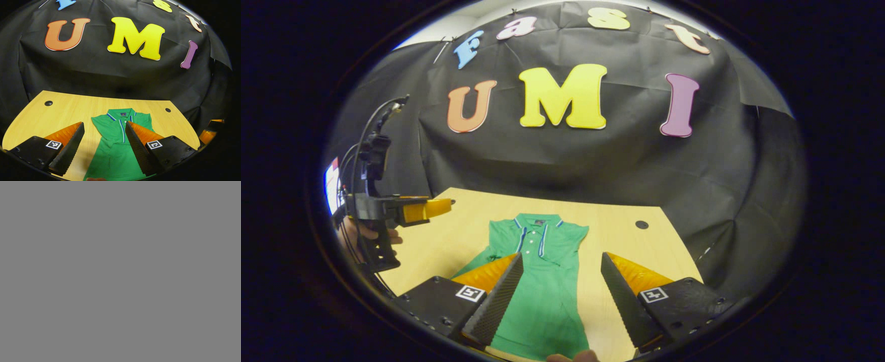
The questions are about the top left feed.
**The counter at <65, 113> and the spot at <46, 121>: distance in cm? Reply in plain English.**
Around 12.0 cm.

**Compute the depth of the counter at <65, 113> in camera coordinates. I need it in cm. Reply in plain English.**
30.3 cm or so.

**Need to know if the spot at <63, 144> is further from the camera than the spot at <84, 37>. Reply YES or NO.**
NO

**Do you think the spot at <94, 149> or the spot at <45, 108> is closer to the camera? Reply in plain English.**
The spot at <94, 149> is closest.

